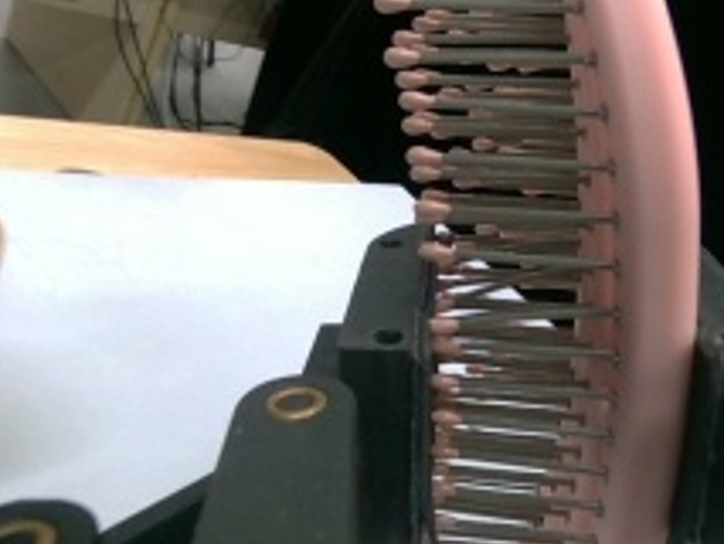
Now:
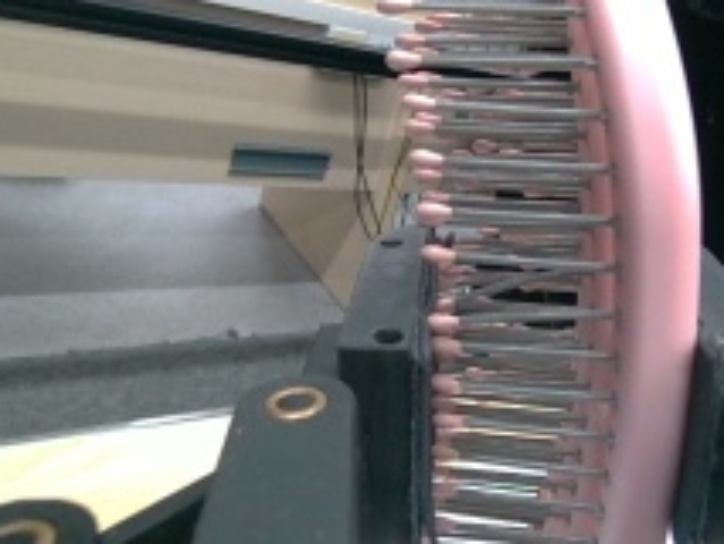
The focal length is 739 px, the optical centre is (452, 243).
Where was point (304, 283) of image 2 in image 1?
[53, 124]
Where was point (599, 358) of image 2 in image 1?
moved
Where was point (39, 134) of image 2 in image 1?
out of view
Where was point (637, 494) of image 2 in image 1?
moved
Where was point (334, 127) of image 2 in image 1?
out of view
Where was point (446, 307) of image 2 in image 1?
moved
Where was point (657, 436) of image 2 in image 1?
moved
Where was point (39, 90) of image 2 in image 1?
out of view
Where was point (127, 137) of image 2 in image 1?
out of view
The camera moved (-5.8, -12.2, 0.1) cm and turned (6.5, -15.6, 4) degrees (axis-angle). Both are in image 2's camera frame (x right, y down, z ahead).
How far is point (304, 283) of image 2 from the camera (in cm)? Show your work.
In image 1: (53, 124)
Lens distortion: small
Without the rotation = (53, 124) rotated by (-6.5, 15.6, -4) degrees = (283, 235)
Disparity in y = 235 − 283 = -48 px
Pixels from centre = 235 − 243 = -8 px
Depth = (focal length × move down − pixels from centre × move ahead) / disparity = (739 × (-12.2) − (-8) × 0.1) / (-48) = (-9015.8 − (-0.8)) / (-48) = -9015 / (-48) = 187.8 cm
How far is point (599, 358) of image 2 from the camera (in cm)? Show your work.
In image 1: it moved, so can't triangulate
Estimated depth ≈ 8.8 cm
